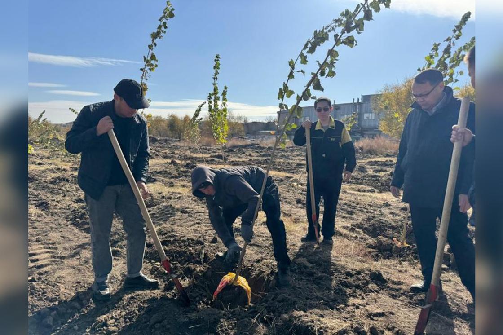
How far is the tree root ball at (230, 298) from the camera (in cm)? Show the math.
Opposite edges: (212, 302), (247, 302)
Actual span ≈ 32.0 cm
Span in pixels = 247 - 212 = 35 px
Focal length ≈ 320 px
Depth = focal length × actual span / span in pixels = 320 × 32.0 / 35 = 292.6 cm
